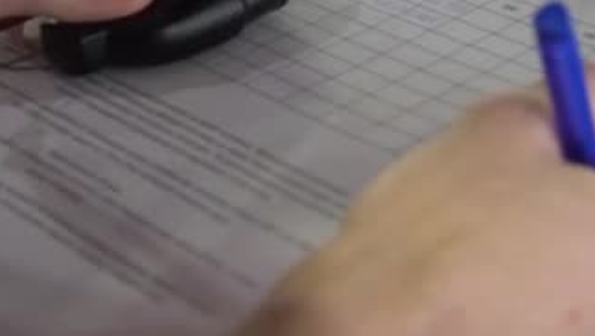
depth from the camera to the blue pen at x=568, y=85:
71 cm
